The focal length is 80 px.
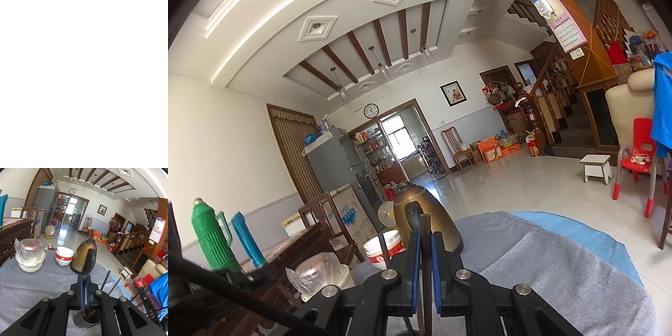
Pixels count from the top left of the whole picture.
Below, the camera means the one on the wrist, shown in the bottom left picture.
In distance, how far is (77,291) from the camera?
0.083 metres

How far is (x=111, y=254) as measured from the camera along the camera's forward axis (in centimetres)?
307.0

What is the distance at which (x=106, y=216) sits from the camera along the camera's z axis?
14.380 feet

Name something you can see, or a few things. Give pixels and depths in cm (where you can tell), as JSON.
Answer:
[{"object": "grey metal utensil holder", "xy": [81, 321], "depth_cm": 17.9}, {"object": "thin dark chopstick", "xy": [84, 297]}, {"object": "blue flask", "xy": [1, 210]}, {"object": "brass-coloured kettle", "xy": [84, 257], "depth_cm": 46.0}, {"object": "dark wooden sideboard", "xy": [5, 237]}, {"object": "round desk", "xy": [24, 290], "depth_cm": 25.2}]

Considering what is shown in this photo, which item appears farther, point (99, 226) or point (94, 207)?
point (99, 226)

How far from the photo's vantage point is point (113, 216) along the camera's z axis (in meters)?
4.410

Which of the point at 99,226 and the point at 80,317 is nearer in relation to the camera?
the point at 80,317

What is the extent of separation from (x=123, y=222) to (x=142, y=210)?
1.706 metres

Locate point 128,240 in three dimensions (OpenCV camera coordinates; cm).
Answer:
(186.8, -51.2, 292.6)

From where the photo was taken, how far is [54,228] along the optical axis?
2298 mm

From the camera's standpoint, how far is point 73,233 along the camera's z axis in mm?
3862

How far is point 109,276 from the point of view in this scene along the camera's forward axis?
595mm

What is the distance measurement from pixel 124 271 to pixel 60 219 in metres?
3.867

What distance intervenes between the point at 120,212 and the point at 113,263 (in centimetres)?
381.9

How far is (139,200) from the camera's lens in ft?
8.178

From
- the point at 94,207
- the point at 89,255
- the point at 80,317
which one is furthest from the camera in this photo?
the point at 94,207

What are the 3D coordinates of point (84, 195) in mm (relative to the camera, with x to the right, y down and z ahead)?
(26, -3142, 3568)

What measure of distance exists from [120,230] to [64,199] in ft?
13.330
